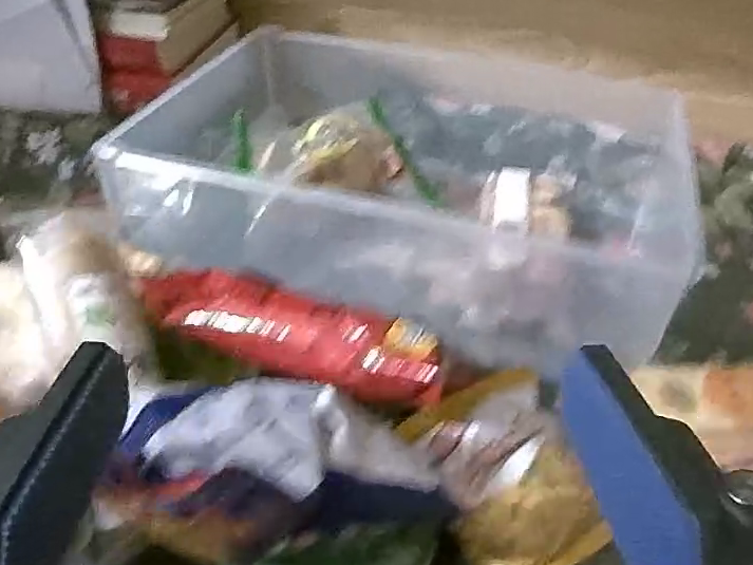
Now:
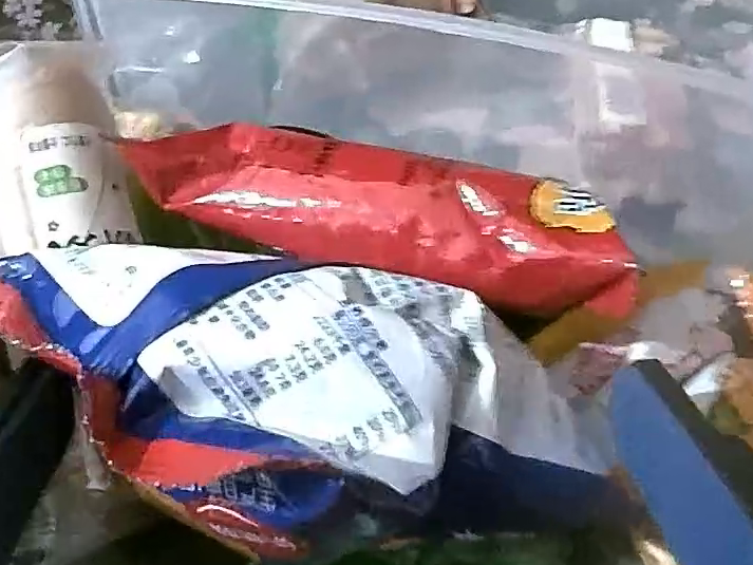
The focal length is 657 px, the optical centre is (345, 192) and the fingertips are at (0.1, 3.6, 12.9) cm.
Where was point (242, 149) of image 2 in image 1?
[215, 288]
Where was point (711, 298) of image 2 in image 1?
[538, 393]
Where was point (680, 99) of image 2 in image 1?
[548, 248]
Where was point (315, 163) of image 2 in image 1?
[259, 302]
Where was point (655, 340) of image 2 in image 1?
[485, 421]
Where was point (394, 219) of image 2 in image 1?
[302, 342]
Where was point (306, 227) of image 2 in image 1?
[251, 343]
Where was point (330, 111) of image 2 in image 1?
[286, 251]
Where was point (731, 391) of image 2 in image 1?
[541, 458]
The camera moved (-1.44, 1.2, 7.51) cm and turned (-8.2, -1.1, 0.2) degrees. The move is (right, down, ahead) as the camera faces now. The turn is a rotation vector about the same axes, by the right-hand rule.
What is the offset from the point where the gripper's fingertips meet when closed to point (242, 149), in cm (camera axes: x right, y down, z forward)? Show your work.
Same point in image 1: (215, 288)
Lens distortion: too large to triangulate
Estimated depth ≈ 13.0 cm
Right of the camera = (x − centre x) × depth / focal length = (242 − 345) × 13.0 / 657 = -2.0 cm
Down from the camera = (y − centre y) × depth / focal length = (149 − 192) × 13.0 / 657 = -0.9 cm
From the fingertips = (right, down, depth) − fingertips = (-2.0, -0.9, 13.0) − (0.1, 3.6, 12.9) = (-2.1, -4.5, 0.1) cm
Between the fingers? no
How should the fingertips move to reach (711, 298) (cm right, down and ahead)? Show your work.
Same point in image 1: (538, 393)
Lens distortion: too large to triangulate
Estimated depth ≈ 13.9 cm
Right of the camera ≈ 8.8 cm
Down from the camera ≈ 2.6 cm
From the fingertips = (right, down, depth) − fingertips = (8.8, 2.6, 13.9) − (0.1, 3.6, 12.9) = (8.7, -1.0, 1.0) cm
Between the fingers? no
